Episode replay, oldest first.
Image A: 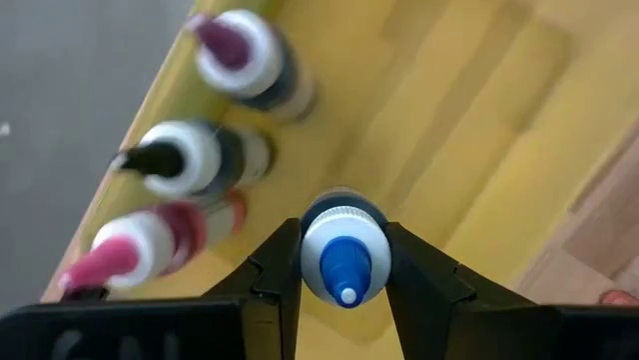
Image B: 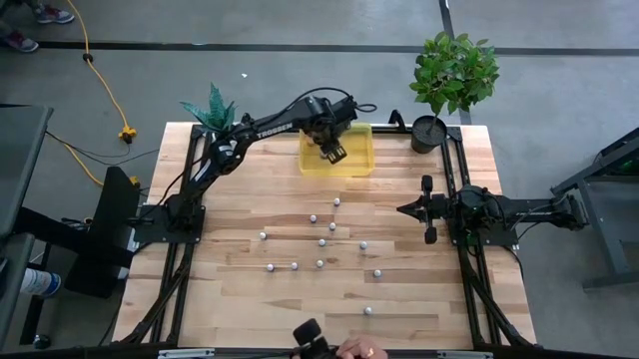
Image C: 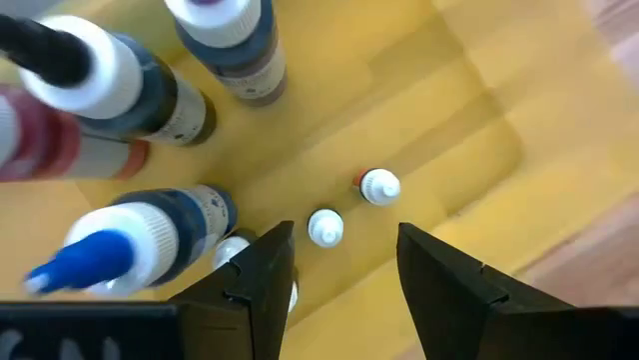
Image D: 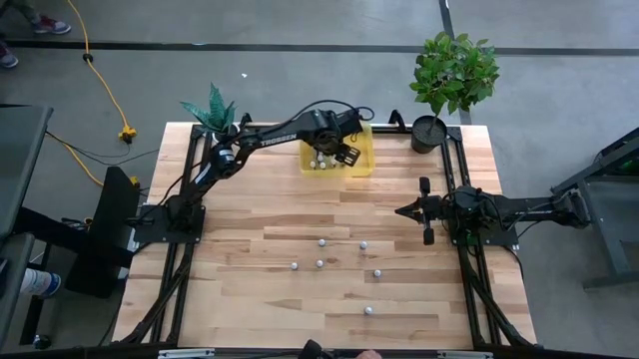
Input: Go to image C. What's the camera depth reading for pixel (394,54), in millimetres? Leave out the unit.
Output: 192
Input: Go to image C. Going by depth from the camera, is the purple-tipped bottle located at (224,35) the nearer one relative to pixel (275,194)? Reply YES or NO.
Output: YES
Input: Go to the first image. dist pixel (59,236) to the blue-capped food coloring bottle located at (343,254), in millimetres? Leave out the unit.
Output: 858
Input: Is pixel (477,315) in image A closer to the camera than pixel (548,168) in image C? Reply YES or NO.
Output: YES
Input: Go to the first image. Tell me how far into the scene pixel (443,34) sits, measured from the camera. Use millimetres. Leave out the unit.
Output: 194
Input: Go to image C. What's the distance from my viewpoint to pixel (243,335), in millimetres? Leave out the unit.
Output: 61
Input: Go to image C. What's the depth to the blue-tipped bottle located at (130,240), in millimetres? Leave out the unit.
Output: 92
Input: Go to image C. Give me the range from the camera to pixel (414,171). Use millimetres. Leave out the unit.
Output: 195
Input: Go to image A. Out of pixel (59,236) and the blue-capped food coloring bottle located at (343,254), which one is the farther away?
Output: pixel (59,236)
